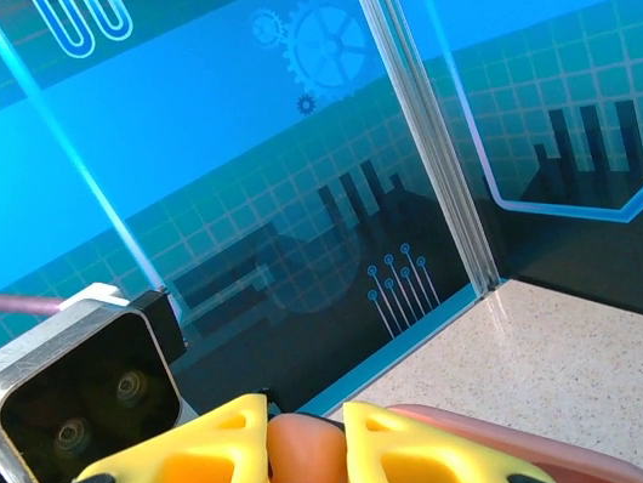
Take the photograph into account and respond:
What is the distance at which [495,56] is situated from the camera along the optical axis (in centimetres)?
64.4

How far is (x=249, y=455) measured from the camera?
0.068 meters

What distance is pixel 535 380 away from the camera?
0.626 m

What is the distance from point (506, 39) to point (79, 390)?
2.139 feet

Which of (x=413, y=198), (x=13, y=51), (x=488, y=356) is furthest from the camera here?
(x=413, y=198)

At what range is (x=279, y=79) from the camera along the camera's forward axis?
70.9 cm

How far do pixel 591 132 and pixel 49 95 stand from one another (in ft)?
2.213

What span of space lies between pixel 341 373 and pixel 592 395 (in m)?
0.388

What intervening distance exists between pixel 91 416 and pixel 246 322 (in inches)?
24.88

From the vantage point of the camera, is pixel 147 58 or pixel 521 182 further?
pixel 521 182

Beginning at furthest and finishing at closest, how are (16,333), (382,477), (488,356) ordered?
(488,356)
(16,333)
(382,477)

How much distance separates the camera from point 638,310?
2.156ft

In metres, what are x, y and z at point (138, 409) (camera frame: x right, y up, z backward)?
(-0.051, -0.047, -0.129)

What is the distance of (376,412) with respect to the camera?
3.28 inches

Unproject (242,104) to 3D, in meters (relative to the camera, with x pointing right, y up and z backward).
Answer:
(-0.117, 0.199, -0.692)

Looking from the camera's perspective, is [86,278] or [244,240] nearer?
[86,278]

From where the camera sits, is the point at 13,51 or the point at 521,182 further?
the point at 521,182

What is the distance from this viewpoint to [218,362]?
73.1 centimetres

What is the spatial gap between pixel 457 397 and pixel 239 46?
1.909 feet

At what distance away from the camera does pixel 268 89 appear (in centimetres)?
70.5

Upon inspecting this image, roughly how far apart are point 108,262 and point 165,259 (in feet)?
0.253

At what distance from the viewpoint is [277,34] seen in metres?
0.697

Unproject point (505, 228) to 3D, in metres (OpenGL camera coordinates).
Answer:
(0.308, 0.021, -0.809)
